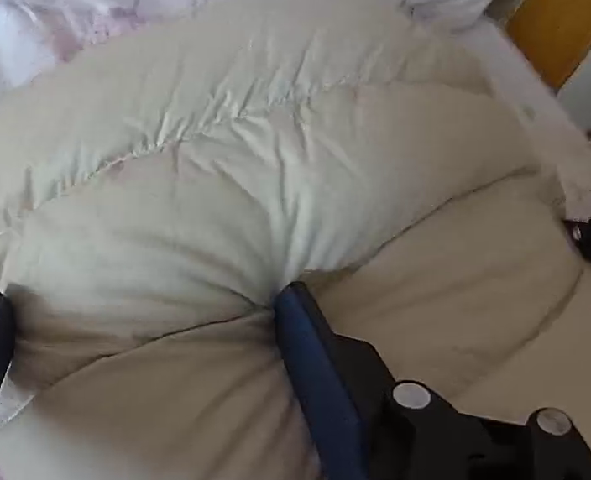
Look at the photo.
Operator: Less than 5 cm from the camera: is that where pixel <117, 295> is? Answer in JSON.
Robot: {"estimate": false}
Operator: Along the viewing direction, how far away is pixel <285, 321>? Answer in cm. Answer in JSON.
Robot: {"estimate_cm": 11.9}
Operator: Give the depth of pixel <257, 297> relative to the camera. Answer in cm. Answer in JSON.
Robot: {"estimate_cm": 12.7}
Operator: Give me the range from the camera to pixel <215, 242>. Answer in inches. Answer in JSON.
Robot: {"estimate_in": 4.8}
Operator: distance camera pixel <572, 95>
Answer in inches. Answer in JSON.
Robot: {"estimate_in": 61.9}
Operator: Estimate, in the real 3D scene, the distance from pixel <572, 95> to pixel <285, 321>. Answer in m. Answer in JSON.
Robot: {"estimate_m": 1.824}
